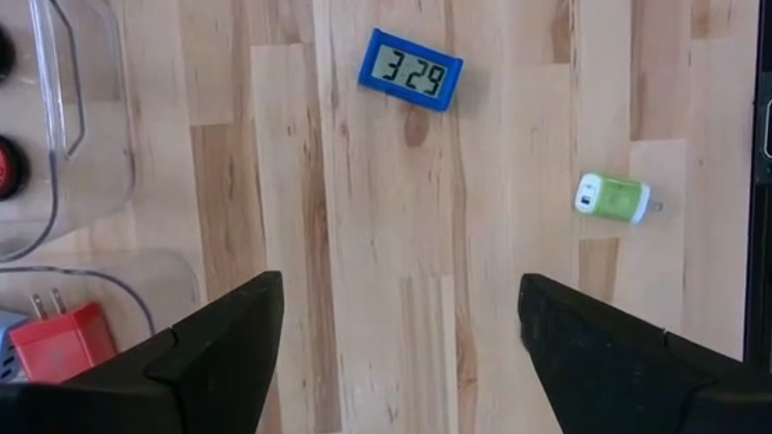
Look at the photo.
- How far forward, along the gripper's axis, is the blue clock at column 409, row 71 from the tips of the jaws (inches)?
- About 8.4 in.
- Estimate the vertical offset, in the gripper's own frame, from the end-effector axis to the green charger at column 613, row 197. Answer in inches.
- Down 1.2 in.
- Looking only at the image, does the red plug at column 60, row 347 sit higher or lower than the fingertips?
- Lower.
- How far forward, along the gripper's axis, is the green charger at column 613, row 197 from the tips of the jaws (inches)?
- About 7.4 in.
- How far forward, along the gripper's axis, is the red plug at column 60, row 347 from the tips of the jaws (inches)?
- About 5.5 in.
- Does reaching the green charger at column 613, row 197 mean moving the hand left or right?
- Right.
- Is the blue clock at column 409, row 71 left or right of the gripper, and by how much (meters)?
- Right 0.021 m.
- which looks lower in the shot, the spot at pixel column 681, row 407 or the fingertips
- The spot at pixel column 681, row 407.
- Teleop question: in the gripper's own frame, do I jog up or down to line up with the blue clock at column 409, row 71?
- Up.
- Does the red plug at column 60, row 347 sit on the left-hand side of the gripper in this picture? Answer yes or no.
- Yes.
